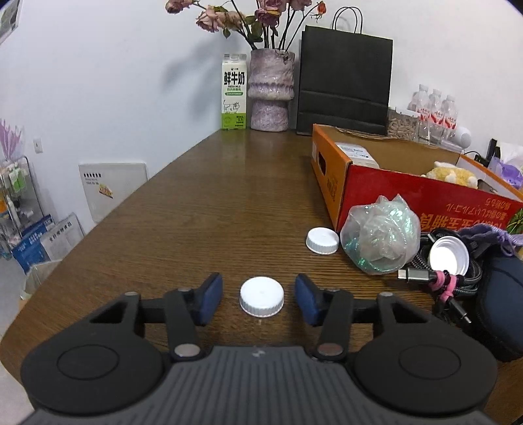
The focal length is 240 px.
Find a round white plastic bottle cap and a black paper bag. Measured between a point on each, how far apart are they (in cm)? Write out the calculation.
Round white plastic bottle cap: pixel (260, 294), depth ~ 15.3 cm
Black paper bag: pixel (344, 89), depth ~ 56.7 cm
Gap across the image ~ 46.0 cm
Depth gap = 56.7 - 15.3 = 41.4 cm
Distance = sqrt(gap across the image**2 + depth gap**2) = sqrt(46.0**2 + 41.4**2) = 61.9 cm
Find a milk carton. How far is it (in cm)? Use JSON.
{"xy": [235, 64], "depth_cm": 58.6}
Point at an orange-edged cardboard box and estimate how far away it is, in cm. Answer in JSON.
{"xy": [442, 204], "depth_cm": 19.4}
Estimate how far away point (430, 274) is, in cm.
14.7
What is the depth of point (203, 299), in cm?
10.1
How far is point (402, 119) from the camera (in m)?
0.574
